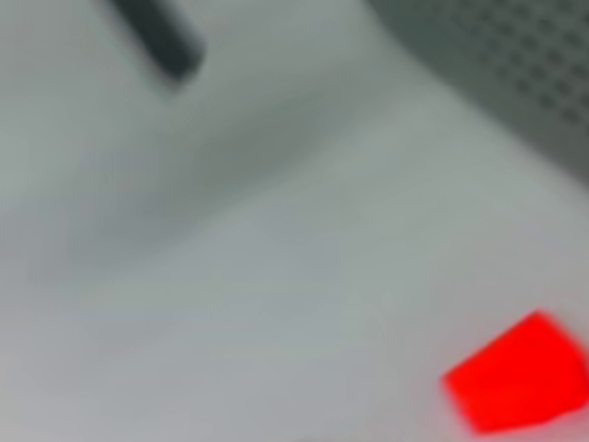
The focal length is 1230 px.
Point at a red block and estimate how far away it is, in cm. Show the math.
Pixel: (520, 373)
Opposite edges: (467, 423), (579, 345)
Apparent span = sqrt((579 - 467)^2 + (423 - 345)^2) = 136 px
True span: about 3.4 cm
Distance from the camera = focal length * true span / apparent span = 1230 * 3.4 / 136 = 30.8 cm
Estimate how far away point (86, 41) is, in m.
0.538
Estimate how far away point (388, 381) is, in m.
0.335
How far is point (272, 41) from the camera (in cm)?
47.9
